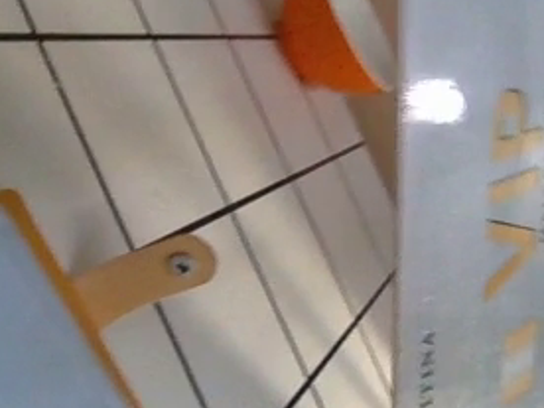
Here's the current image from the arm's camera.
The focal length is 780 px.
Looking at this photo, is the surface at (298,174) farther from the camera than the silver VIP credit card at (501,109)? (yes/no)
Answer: Yes.
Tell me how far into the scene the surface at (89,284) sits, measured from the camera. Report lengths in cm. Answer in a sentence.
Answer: In camera coordinates, the surface at (89,284) has a depth of 27.5 cm.
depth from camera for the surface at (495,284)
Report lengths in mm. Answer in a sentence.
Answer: From where the picture was taken, the surface at (495,284) is about 106 mm away.
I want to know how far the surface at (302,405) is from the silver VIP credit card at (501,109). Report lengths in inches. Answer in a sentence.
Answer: A string stretched from the surface at (302,405) to the silver VIP credit card at (501,109) would measure 12.7 in.
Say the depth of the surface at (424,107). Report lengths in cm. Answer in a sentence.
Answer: Looking through the camera, the surface at (424,107) is about 8.8 cm away.
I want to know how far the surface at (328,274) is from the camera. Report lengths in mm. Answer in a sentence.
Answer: From where the picture was taken, the surface at (328,274) is about 495 mm away.
